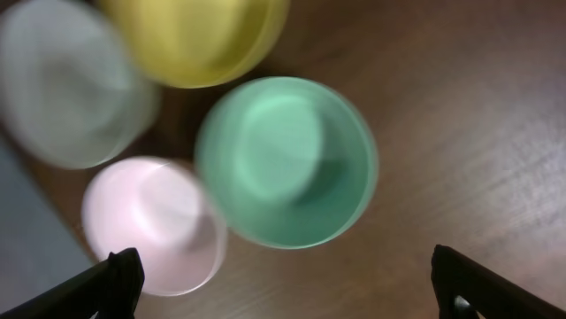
Prompt: Shifting my gaze from the yellow cup near (197, 41) to the teal cup near (287, 165) in this shot, do my eyes move right or left?
[A] right [B] left
Response: A

Prompt: Which object has less sideways clearance from the picture's right border, the yellow cup near (197, 41) or the teal cup near (287, 165)?
[A] the yellow cup [B] the teal cup
Response: B

